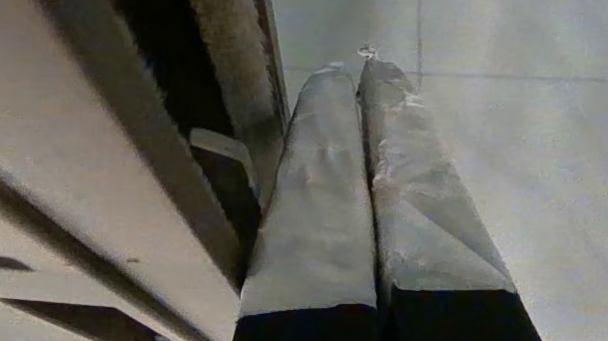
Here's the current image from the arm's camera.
Question: Is the spot at column 457, row 141 out past 72 centimetres from the camera?
Answer: Yes.

Question: depth from camera for the spot at column 442, row 17
Give it in centimetres. A rough figure will do. Write numbers in words.
Answer: One hundred thirty-four centimetres.

Question: What's the distance between the spot at column 575, row 76 and the spot at column 466, row 63? Give it in centimetres. A rough figure will do. Write numbers in words.
Answer: Twenty-one centimetres.

Question: At what distance from the camera does the spot at column 575, row 76 appear? Give it in centimetres. A rough figure will do. Write numbers in words.
Answer: One hundred twenty-eight centimetres.

Question: Please give distance of the spot at column 442, row 17 from the spot at column 503, row 22. Give it in centimetres. A rough figure will do. Write numbers in words.
Answer: Thirteen centimetres.

